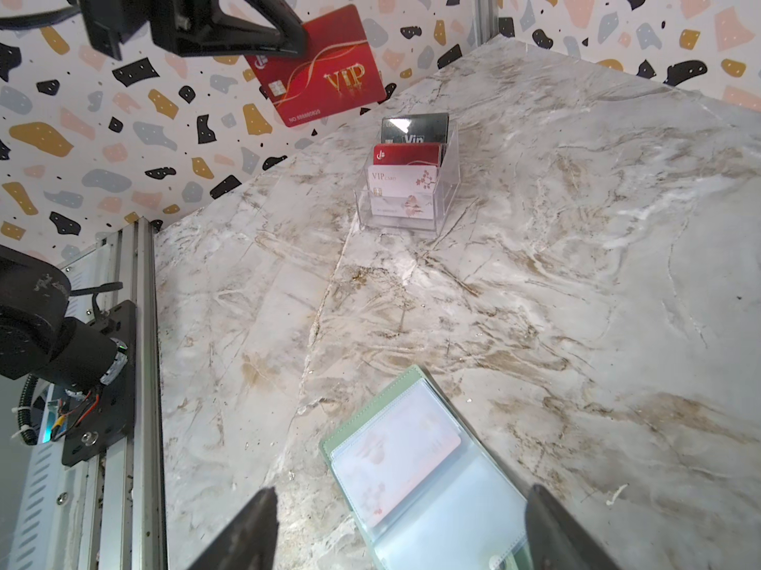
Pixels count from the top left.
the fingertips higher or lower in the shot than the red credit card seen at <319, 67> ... lower
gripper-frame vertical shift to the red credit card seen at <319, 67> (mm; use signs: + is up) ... 116
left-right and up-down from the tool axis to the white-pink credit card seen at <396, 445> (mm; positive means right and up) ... [-2, -122]
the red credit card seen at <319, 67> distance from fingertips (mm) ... 248
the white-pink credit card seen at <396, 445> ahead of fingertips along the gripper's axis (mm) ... 131
